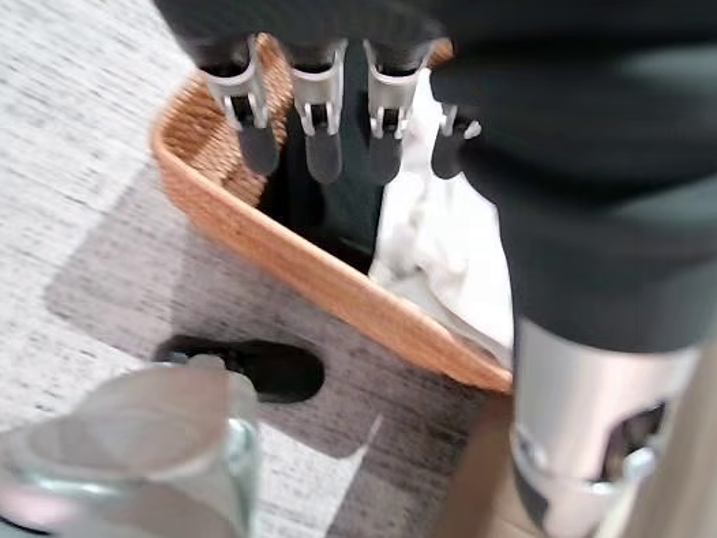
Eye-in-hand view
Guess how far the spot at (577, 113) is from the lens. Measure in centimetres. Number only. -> 7.4
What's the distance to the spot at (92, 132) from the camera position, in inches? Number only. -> 21.0
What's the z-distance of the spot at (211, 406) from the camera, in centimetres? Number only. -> 23.3
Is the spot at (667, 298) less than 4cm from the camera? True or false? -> False
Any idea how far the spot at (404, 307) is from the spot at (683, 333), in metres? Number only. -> 0.251
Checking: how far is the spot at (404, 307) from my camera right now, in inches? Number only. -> 14.0
